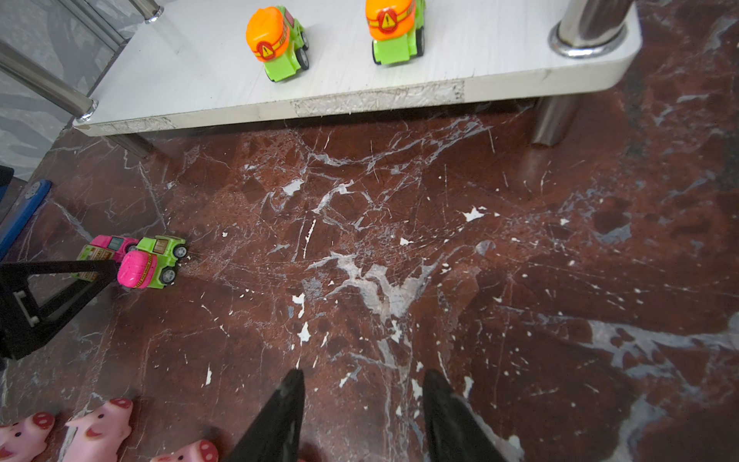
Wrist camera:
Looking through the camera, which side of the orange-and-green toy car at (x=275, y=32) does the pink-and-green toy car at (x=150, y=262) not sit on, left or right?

right

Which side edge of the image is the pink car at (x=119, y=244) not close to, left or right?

right

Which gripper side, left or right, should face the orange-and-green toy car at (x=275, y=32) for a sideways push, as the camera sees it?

left

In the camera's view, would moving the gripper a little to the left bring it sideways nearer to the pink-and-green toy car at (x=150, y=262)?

yes

